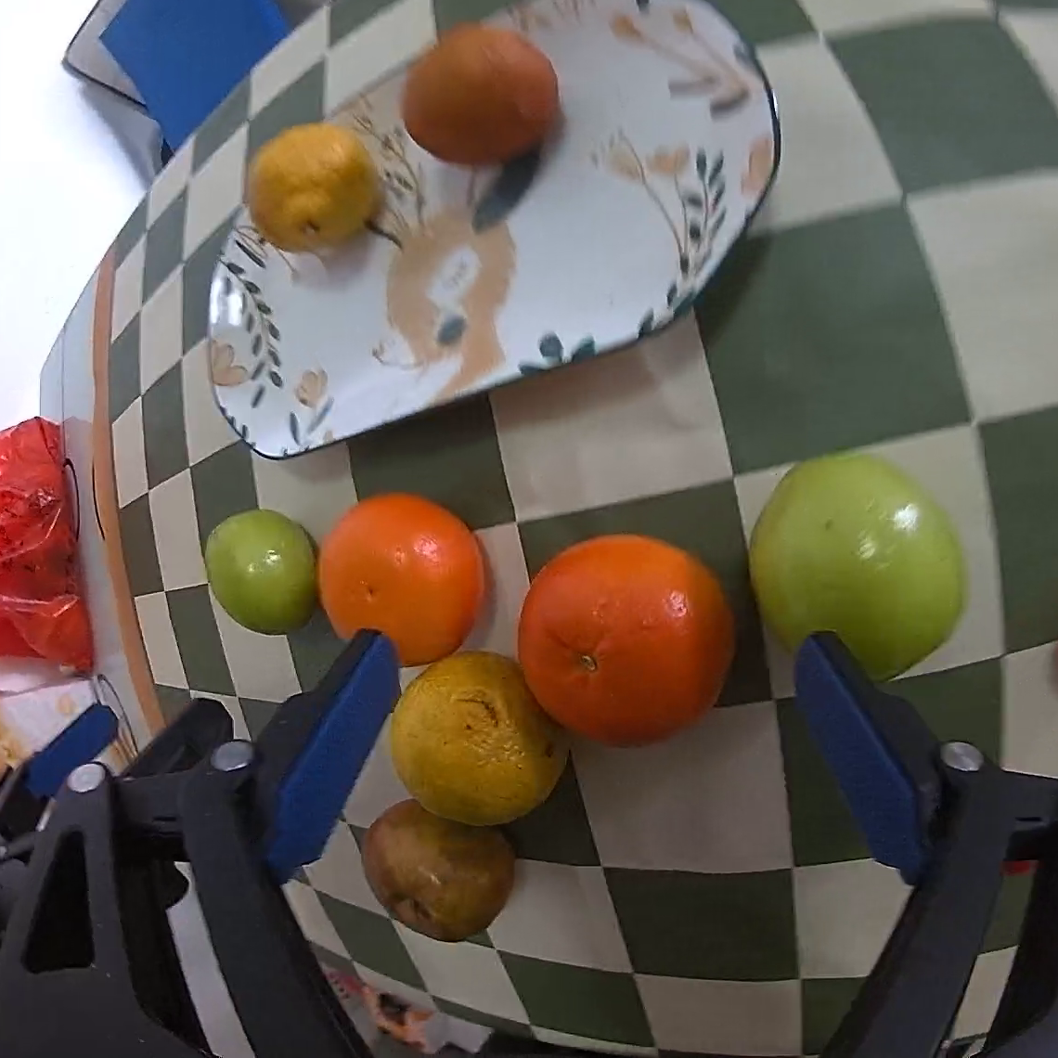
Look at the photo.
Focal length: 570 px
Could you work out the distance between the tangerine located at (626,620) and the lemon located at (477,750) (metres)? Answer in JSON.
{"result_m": 0.063}
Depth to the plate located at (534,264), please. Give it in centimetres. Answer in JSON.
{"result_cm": 18.8}
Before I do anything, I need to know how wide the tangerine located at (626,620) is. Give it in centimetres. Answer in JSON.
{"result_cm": 5.9}
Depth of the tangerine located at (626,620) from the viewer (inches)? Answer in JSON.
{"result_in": 5.6}
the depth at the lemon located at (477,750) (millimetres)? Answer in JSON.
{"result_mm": 155}
